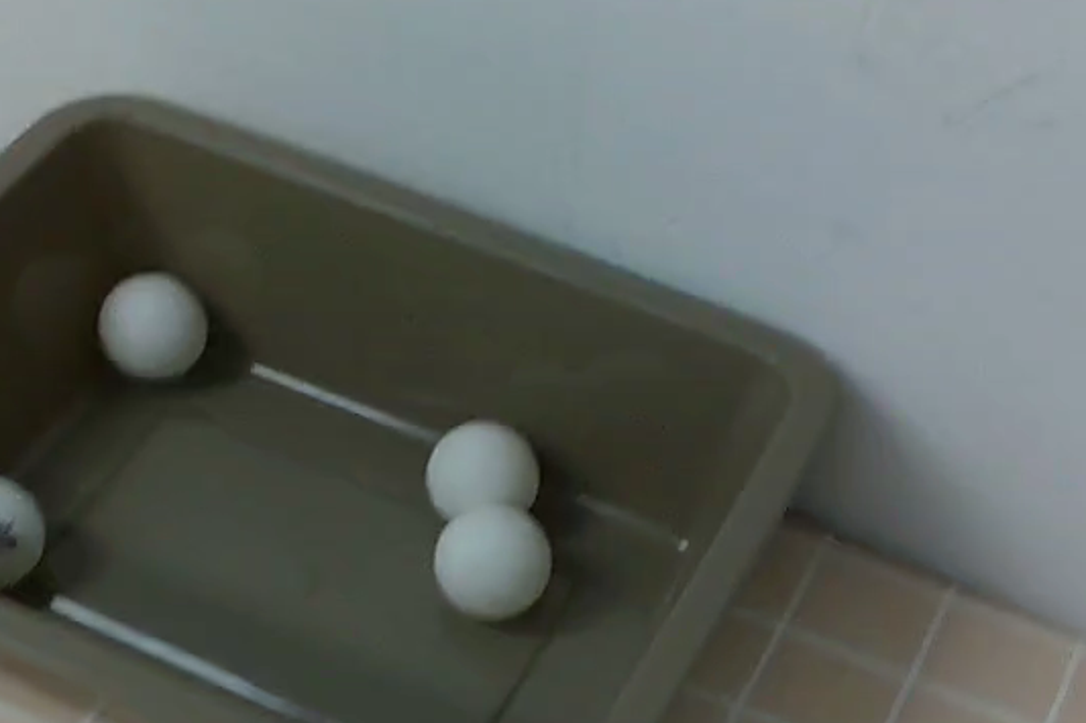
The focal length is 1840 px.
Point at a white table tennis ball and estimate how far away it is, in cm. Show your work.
Position in the image: (490, 565)
Edges: (435, 563), (551, 563)
Span in pixels = 551 - 435 = 116 px
Physical span: about 3.9 cm
Depth = focal length * physical span / span in pixels = 1840 * 3.9 / 116 = 61.9 cm
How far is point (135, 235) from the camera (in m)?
0.694
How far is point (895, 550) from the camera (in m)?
0.668
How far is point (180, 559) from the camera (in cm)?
65.8
